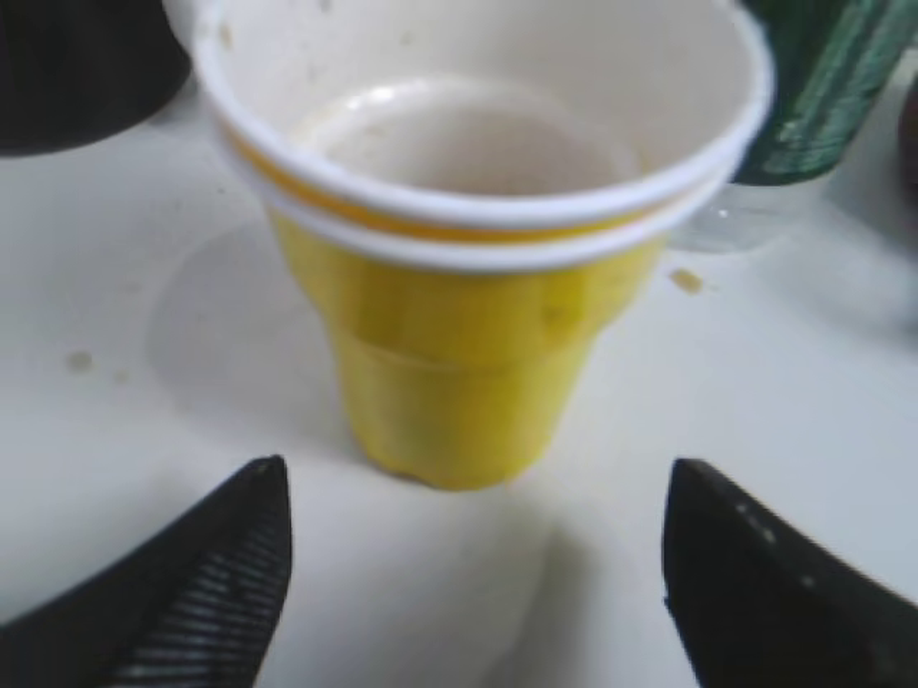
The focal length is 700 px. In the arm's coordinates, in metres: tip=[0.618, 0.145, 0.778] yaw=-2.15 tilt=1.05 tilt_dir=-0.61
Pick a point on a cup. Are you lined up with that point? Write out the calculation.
Cup: at (462, 387)
Where the gripper would land, going straight down: (468, 561)
Offset right in the picture ~ -0.004 m
Offset up in the picture ~ 0.010 m
Picture right, in the arm's axes = (cos(yaw), sin(yaw)) = (cos(-2.15), sin(-2.15)) = (-0.547, -0.837)
Picture up, in the arm's axes = (-sin(yaw), cos(yaw)) = (0.837, -0.547)
Move = offset right * picture right + offset up * picture up = -0.004 * (-0.547, -0.837) + 0.010 * (0.837, -0.547) = (0.011, -0.002) m
New position = tip + move = (0.618, 0.145) + (0.011, -0.002) = (0.629, 0.143) m
Length of the move = sqrt(0.011**2 + (-0.002)**2) = 0.011 m
Lined up (within 0.02 m)? 0.011 < 0.02, so yes
